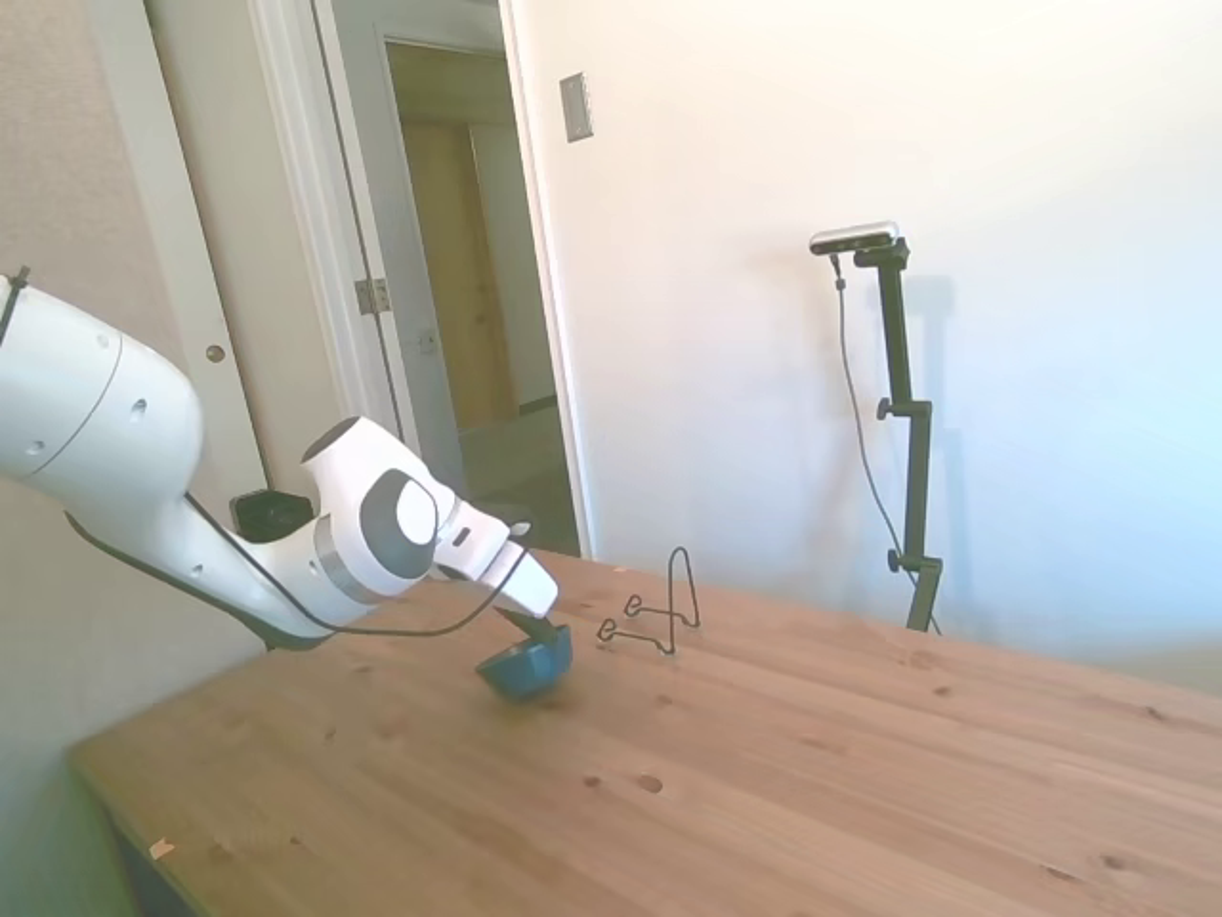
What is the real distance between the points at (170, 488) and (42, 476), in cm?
6.8
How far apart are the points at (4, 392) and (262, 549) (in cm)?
28.1
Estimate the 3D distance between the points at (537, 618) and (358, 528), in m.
0.286
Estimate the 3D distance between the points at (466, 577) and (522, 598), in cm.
5.7
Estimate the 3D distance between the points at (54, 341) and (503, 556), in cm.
40.3
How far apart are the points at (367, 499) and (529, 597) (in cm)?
19.0
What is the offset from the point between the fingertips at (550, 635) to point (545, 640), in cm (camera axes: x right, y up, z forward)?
-0.5, -0.3, -1.5
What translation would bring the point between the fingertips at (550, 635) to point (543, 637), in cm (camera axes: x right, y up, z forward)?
-0.7, 0.2, -1.9
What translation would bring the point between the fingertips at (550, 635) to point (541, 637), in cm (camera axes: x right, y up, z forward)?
-0.9, 0.3, -2.1
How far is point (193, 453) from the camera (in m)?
0.500
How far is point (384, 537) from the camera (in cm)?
61.9
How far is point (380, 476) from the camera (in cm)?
66.6
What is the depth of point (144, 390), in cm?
46.4
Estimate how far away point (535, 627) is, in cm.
84.3
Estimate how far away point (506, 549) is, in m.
0.733
